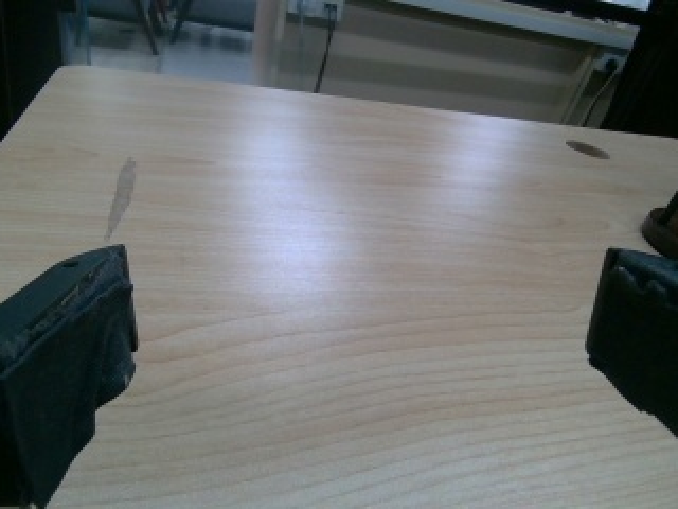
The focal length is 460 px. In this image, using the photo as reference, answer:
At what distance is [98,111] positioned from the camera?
33.5 centimetres

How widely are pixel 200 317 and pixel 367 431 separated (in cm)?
8.0

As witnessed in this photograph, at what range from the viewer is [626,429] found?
0.617 ft

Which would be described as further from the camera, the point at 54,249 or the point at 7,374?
the point at 54,249

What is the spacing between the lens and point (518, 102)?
70.46 inches

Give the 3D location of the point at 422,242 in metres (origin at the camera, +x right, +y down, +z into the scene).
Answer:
(0.049, -0.007, 0.276)

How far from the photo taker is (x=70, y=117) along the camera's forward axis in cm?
31.5

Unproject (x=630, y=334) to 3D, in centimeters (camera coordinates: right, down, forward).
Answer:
(5.0, 1.4, 8.1)

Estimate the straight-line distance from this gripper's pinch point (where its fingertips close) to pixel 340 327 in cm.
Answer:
9.0

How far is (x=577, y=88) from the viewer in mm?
1777

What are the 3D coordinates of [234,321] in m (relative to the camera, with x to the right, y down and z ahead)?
(-0.044, 0.028, 0.188)

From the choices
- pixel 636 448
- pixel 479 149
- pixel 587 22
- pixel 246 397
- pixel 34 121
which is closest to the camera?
pixel 246 397

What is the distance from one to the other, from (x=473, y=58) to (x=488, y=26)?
0.351 feet

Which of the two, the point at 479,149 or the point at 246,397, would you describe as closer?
the point at 246,397

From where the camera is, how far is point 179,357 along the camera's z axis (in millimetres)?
166

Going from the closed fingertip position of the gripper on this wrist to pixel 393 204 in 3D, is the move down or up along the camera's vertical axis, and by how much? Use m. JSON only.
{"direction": "up", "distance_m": 0.040}

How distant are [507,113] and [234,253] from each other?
5.954 feet

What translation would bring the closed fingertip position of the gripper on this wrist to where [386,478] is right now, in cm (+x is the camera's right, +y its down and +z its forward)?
(1.1, 6.5, 3.4)

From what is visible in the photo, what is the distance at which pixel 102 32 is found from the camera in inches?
116.74

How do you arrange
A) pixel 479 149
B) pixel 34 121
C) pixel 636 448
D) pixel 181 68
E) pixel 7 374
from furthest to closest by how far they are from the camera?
pixel 181 68 > pixel 479 149 > pixel 34 121 > pixel 636 448 > pixel 7 374

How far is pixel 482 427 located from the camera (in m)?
0.17

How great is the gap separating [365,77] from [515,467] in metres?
1.59

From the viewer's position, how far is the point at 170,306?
7.35 inches

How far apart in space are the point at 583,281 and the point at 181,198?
0.791ft

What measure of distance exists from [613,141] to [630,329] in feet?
2.01

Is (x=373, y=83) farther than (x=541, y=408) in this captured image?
Yes

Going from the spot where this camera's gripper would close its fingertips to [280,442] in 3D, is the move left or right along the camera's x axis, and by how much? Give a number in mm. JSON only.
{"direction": "left", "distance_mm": 23}
